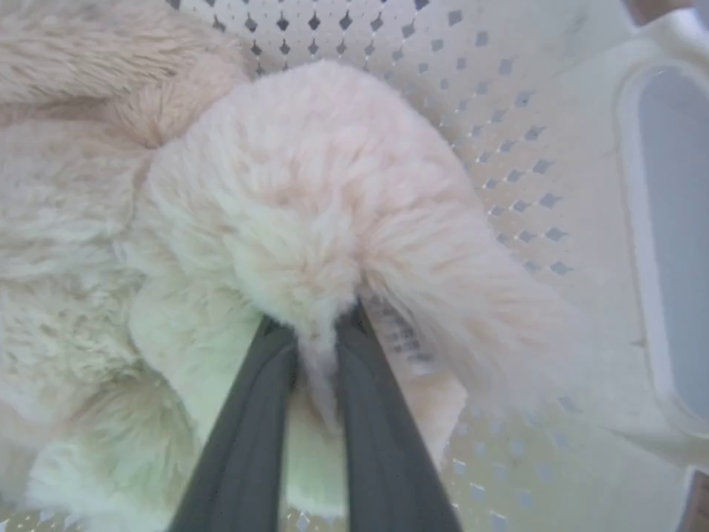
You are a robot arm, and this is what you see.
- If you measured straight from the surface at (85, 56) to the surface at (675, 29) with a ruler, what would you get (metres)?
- 0.173 metres
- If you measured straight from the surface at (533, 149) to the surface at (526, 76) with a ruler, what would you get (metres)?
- 0.025 metres
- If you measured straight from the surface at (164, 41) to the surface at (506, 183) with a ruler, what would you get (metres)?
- 0.142 metres
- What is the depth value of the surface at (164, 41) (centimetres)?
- 12.3 centimetres
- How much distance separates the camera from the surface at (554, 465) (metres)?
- 0.127 metres
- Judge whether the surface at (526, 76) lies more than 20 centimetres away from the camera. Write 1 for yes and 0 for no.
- 0
